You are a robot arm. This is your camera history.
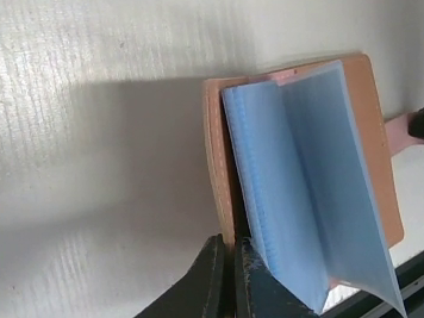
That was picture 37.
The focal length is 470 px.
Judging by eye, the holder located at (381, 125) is 23 cm from the camera.
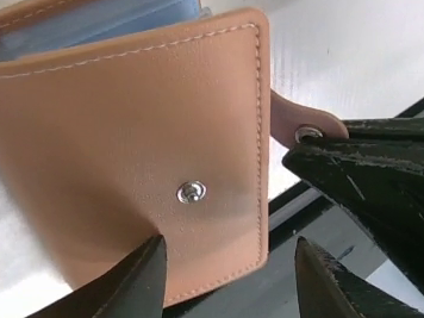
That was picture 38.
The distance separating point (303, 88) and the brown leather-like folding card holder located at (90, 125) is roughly 12 cm.
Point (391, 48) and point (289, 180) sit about 9 cm from each other.
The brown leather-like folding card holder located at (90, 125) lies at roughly 12 cm from the camera.
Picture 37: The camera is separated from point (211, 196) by 20 cm.
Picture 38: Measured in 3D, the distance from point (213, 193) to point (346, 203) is 5 cm.
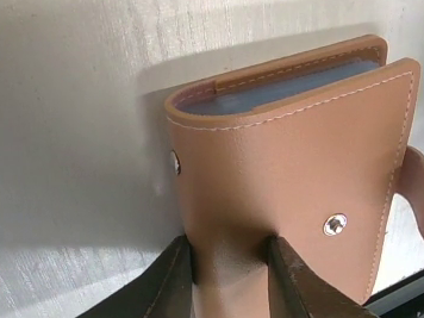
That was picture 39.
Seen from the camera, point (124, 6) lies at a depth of 11 cm.
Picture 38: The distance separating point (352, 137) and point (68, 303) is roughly 10 cm.
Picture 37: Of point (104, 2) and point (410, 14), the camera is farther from point (410, 14).
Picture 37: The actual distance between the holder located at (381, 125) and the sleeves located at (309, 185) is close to 8 cm.
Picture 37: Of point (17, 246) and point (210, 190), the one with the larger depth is point (210, 190).
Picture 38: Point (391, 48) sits 25 cm from the camera.
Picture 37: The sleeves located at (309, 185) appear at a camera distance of 17 cm.
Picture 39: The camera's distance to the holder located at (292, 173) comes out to 13 cm.
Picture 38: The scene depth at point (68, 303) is 9 cm.
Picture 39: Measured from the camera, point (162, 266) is 11 cm away.
